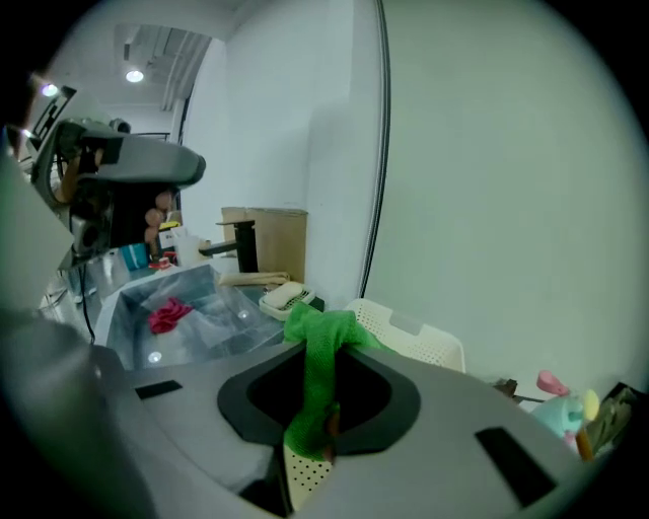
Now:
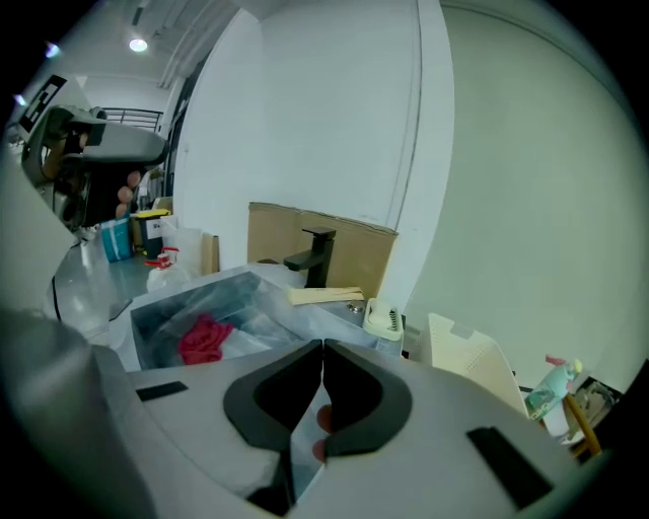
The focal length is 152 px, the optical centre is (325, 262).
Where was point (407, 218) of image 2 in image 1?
[314, 196]
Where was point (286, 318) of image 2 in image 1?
[229, 302]
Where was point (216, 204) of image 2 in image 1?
[206, 212]
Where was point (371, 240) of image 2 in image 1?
[288, 224]
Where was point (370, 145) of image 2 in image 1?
[287, 135]
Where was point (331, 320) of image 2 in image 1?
[245, 301]
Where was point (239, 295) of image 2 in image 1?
[202, 283]
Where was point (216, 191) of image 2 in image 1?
[205, 201]
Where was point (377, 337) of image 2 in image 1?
[269, 316]
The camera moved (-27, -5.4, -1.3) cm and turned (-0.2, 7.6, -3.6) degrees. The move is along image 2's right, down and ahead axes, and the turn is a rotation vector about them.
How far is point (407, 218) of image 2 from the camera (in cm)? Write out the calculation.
Same point in image 1: (314, 196)
Lens distortion: too large to triangulate
Depth by eye ≈ 35.4 cm
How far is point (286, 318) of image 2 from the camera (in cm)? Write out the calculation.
Same point in image 1: (229, 302)
Lens distortion: too large to triangulate
Depth by eye ≈ 41.7 cm
